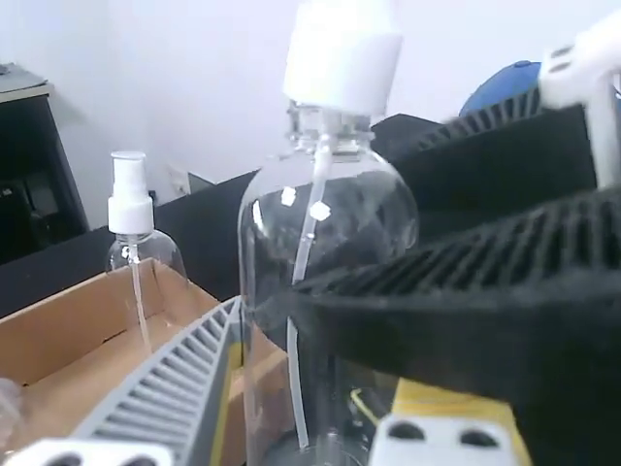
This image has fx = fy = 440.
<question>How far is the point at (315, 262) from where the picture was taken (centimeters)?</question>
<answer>Approximately 10.7cm.</answer>
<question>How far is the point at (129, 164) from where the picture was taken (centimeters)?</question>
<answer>Approximately 24.1cm.</answer>
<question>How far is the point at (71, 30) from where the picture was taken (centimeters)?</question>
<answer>Approximately 135.6cm.</answer>
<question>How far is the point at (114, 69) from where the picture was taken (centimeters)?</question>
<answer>Approximately 131.6cm.</answer>
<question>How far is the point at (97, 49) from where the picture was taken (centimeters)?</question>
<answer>Approximately 131.7cm.</answer>
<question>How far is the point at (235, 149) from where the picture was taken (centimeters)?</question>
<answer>Approximately 114.2cm.</answer>
